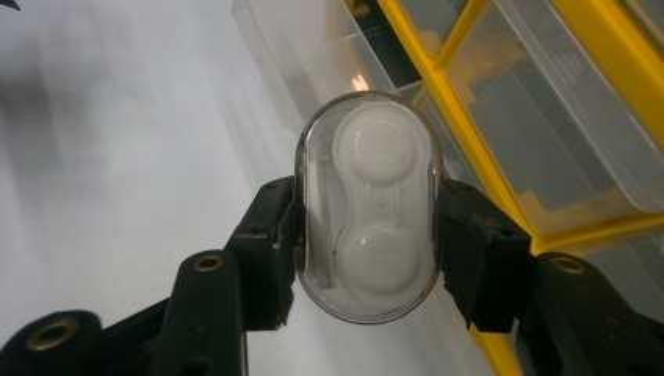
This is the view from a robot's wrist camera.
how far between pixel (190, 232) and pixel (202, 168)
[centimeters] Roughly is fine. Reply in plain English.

The distance from pixel (190, 232) to pixel (202, 168) is 6 centimeters.

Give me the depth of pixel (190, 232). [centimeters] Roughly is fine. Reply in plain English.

Pixel (190, 232) lies at roughly 29 centimeters from the camera.

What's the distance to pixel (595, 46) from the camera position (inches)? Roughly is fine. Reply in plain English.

The range from the camera to pixel (595, 46) is 5 inches.

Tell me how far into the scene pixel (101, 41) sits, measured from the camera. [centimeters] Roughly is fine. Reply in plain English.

The range from the camera to pixel (101, 41) is 35 centimeters.

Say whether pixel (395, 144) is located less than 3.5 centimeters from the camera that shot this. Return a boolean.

False

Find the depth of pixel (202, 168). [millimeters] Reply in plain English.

Pixel (202, 168) is at a depth of 313 millimeters.

